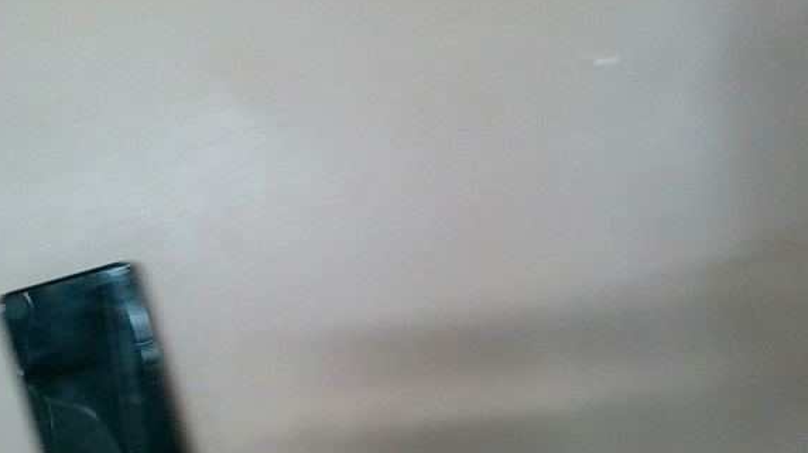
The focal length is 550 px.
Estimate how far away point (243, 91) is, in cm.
27.9
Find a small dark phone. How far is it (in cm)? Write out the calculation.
Position in the image: (82, 342)
Edge pixels: (41, 442), (169, 403)
Apparent span = √((169 − 41)² + (442 − 403)²) = 134 px
True span ≈ 7.1 cm
Distance = focal length × true span ÷ apparent span = 550 × 7.1 ÷ 134 = 29.1 cm
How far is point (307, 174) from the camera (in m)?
0.28
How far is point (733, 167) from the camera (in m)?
0.28
